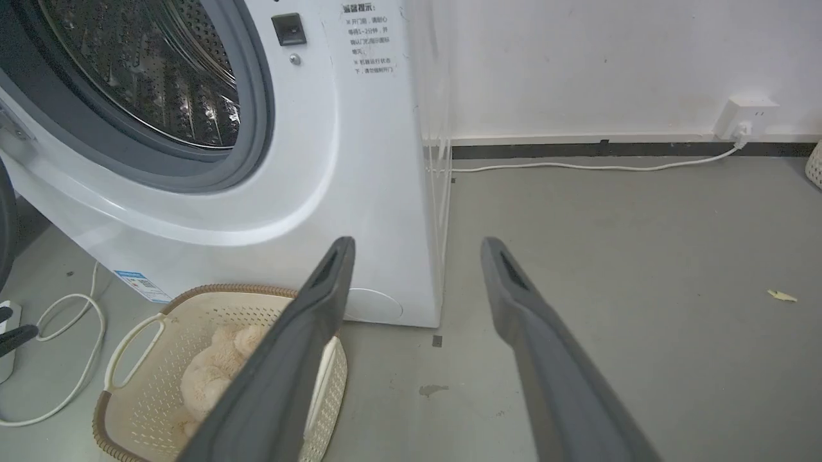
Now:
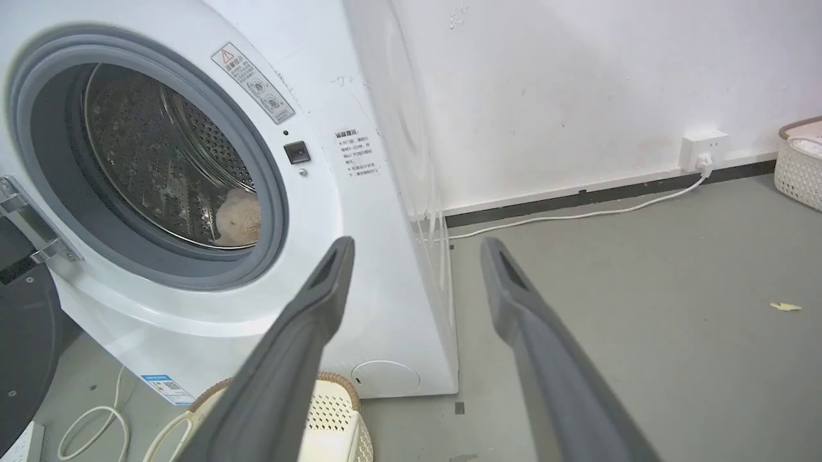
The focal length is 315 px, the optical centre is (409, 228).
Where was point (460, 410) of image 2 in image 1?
[437, 343]
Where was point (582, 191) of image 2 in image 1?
[603, 141]
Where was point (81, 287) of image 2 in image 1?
[36, 171]
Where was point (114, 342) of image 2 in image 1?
[81, 235]
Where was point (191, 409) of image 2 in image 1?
[164, 311]
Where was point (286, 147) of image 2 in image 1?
[275, 20]
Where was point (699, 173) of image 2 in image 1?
[732, 142]
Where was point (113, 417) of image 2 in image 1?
[89, 305]
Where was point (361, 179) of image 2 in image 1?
[370, 80]
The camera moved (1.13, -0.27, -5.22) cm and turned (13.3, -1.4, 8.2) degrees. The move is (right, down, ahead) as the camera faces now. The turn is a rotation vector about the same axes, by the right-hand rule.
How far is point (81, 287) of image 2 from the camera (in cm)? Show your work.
In image 1: (36, 171)
Lens distortion: too large to triangulate
Depth ≈ 45.8 cm
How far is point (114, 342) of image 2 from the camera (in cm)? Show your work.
In image 1: (81, 235)
Lens distortion: too large to triangulate
Depth ≈ 52.7 cm
